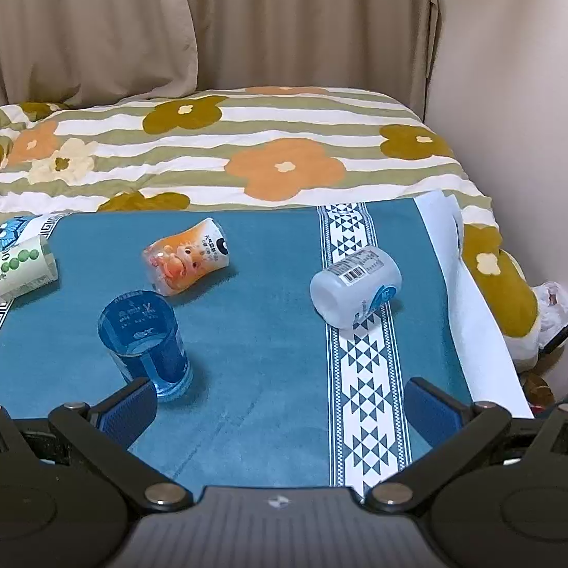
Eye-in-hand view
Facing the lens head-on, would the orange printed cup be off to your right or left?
right
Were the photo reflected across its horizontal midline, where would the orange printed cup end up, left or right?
left
